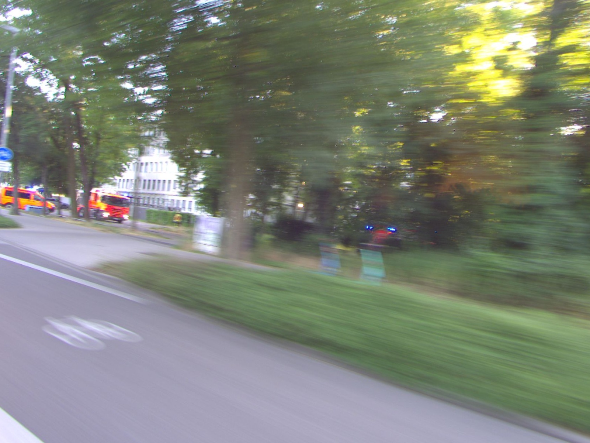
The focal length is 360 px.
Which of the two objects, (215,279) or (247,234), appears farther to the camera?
(247,234)

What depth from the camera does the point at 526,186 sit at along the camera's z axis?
10131 mm

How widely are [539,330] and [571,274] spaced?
18.8 feet

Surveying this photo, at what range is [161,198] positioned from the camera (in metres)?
65.5

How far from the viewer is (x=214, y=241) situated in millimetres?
14284

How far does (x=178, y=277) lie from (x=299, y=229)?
38.6ft

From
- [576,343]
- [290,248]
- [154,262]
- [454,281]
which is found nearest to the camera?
[576,343]

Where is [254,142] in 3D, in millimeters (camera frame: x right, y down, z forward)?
(-939, -1773, 8537)

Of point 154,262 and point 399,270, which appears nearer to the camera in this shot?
point 154,262

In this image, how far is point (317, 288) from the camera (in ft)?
19.0

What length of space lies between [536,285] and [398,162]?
6.41 metres

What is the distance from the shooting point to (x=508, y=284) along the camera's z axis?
869 centimetres

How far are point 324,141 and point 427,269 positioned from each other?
6465mm

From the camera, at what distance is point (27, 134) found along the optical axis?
2060cm

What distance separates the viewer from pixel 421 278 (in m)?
10.4

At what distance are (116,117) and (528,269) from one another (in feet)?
34.2

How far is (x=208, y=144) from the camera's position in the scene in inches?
351

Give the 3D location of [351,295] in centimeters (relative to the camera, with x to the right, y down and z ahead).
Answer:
(80, 101, 513)

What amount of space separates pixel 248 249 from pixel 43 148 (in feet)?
59.4

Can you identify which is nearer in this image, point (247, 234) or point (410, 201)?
point (247, 234)

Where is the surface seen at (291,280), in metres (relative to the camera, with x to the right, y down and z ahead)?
(-0.06, 0.98, 6.30)

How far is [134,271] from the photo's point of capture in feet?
24.0

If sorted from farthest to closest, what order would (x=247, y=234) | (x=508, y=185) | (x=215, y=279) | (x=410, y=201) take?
(x=410, y=201)
(x=247, y=234)
(x=508, y=185)
(x=215, y=279)
